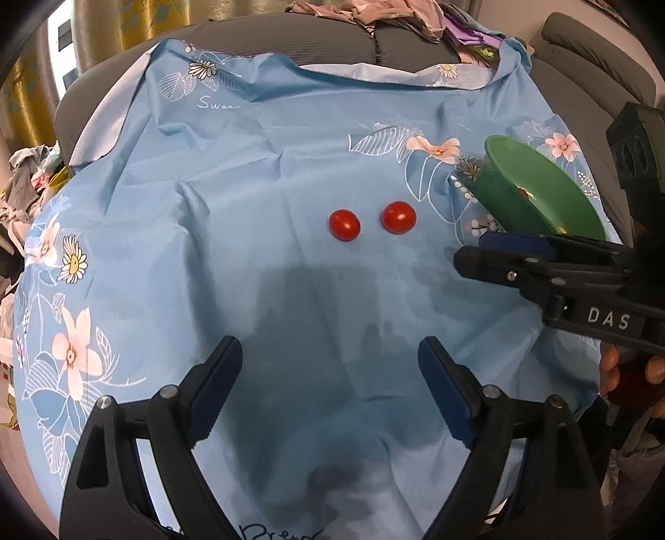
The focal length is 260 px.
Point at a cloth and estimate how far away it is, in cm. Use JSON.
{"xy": [185, 233], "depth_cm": 18.3}
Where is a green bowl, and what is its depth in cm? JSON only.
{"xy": [530, 207], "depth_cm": 17.3}
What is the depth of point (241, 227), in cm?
22.7
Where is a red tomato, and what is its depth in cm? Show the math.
Location: (345, 225)
Edge pixels: (328, 225), (360, 225)
Apparent size = 360 − 328 = 32 px
Physical size ≈ 2.8 cm
Distance from the camera = focal length × physical size / apparent size = 260 × 2.8 / 32 = 22.8 cm
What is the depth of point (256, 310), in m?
0.185
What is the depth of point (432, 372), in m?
0.093
